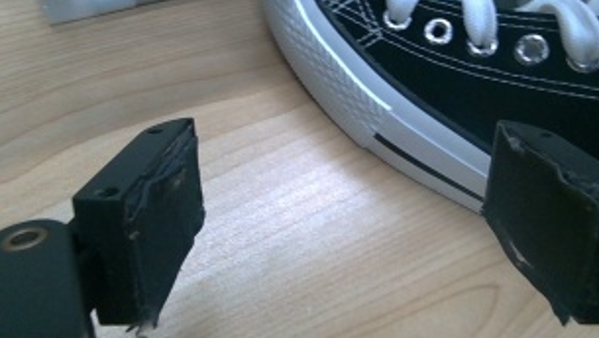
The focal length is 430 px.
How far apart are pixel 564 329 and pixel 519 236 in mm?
92

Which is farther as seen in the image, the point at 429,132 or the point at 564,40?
the point at 429,132

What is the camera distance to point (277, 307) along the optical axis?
0.139m

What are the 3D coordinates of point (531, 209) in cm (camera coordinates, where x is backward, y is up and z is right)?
(-8.6, -0.8, 4.8)

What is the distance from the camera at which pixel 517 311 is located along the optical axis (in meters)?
0.154

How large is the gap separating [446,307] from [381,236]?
3.3 centimetres

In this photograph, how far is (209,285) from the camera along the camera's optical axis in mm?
139

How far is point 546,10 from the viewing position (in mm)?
132

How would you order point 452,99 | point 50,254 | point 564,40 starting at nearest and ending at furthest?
1. point 50,254
2. point 564,40
3. point 452,99

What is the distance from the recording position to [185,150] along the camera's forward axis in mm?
97

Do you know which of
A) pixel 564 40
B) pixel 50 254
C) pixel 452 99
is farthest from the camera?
pixel 452 99

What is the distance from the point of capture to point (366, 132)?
0.165m

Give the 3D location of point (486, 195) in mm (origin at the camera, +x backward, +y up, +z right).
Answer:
(-104, -7, 46)

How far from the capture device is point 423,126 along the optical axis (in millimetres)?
151

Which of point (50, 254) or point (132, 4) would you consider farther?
point (132, 4)

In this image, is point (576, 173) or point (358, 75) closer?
point (576, 173)

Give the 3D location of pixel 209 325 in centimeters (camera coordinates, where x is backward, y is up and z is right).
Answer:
(-13.3, -4.8, -2.7)

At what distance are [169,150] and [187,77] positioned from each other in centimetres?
9.4

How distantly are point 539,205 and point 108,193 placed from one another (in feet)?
0.266

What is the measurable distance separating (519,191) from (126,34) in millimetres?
164

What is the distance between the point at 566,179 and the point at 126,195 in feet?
0.256

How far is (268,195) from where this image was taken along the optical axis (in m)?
0.158

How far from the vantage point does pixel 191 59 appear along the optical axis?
0.595ft
